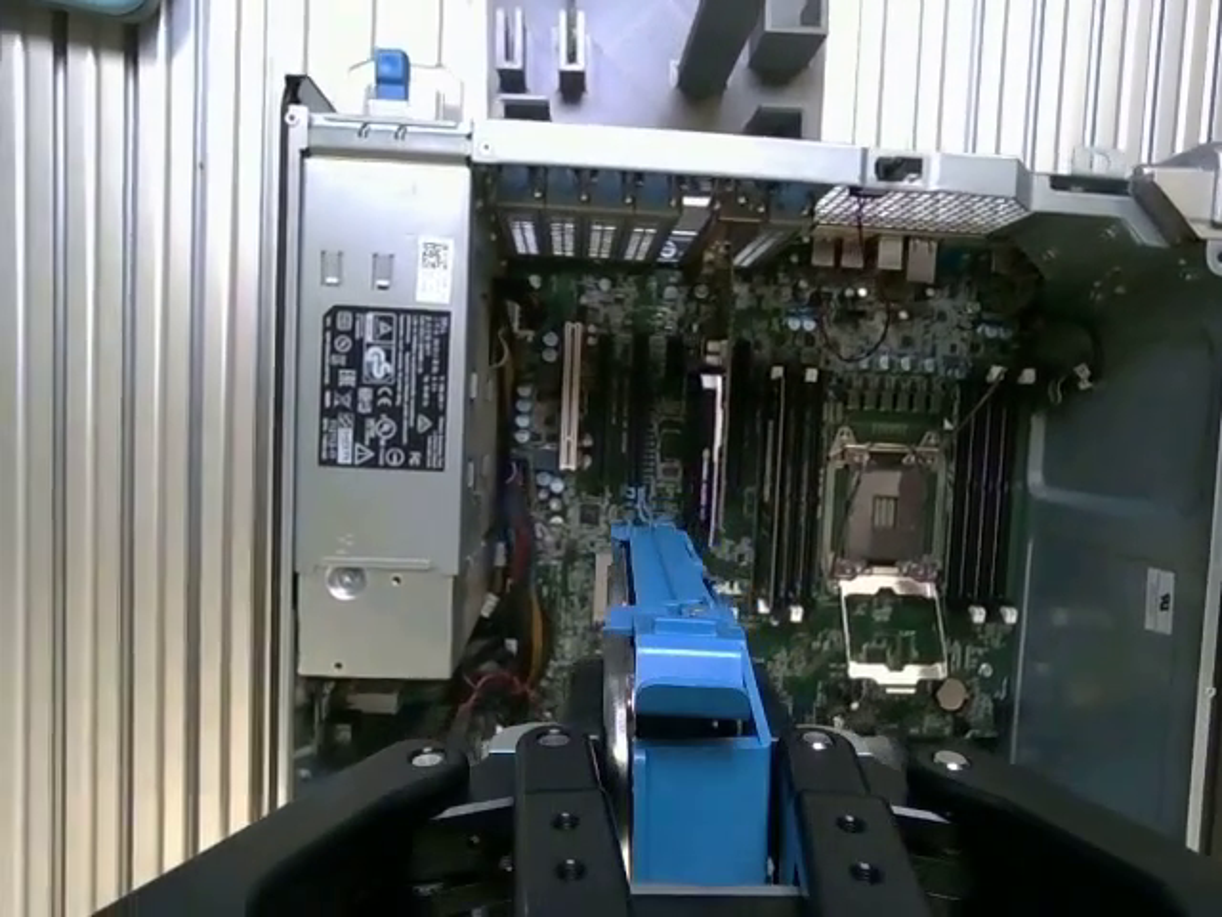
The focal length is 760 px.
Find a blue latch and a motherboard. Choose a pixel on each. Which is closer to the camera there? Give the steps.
Blue latch: pixel (392, 67), depth ≈ 29.5 cm
Motherboard: pixel (808, 411), depth ≈ 45.3 cm
Comparison: 29.5 < 45.3
Closer: blue latch
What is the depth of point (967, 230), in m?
0.412
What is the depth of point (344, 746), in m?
0.333
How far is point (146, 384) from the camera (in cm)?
45.5
